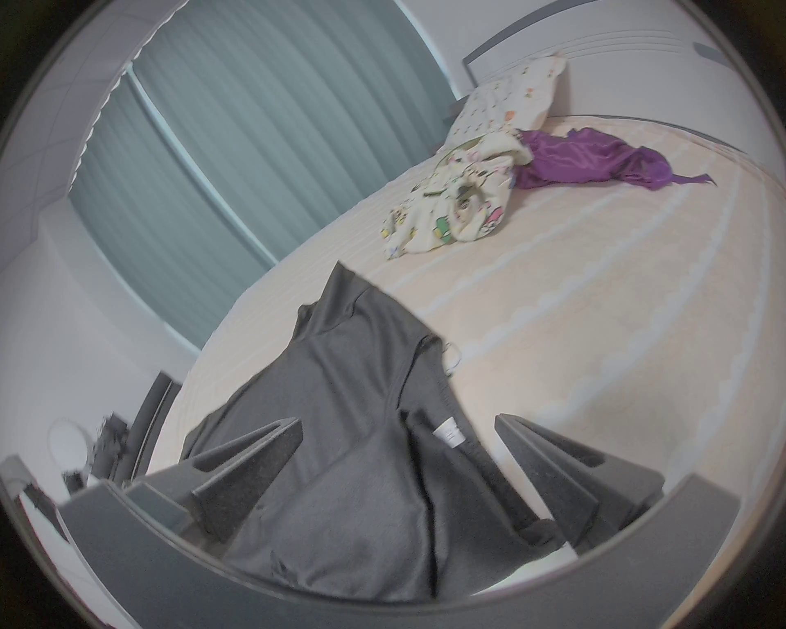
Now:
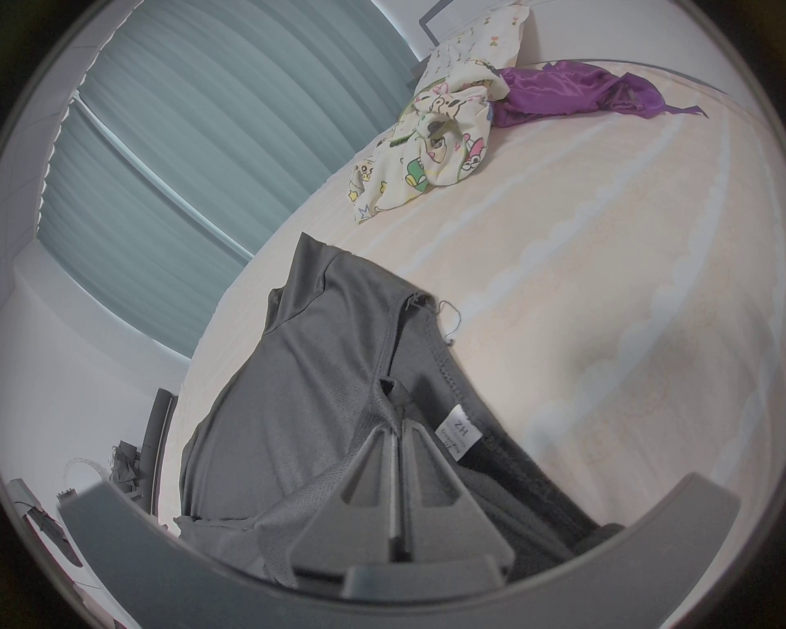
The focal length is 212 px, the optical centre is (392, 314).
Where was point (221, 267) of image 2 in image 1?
[242, 265]
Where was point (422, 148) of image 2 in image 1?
[450, 207]
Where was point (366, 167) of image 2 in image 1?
[400, 212]
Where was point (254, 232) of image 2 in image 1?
[277, 236]
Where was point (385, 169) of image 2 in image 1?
[417, 217]
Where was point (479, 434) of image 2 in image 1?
[462, 439]
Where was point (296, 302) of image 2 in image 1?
[326, 320]
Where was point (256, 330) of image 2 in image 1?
[281, 337]
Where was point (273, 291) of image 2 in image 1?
[302, 306]
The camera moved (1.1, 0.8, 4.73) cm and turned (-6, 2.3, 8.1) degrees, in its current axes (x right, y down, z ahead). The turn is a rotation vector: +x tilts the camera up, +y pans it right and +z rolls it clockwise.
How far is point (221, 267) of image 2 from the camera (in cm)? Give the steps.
In image 1: (242, 265)
Lens distortion: too large to triangulate
Depth ~ 137.4 cm
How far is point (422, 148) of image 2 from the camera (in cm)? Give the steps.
In image 1: (450, 207)
Lens distortion: too large to triangulate
Depth ~ 19.9 cm
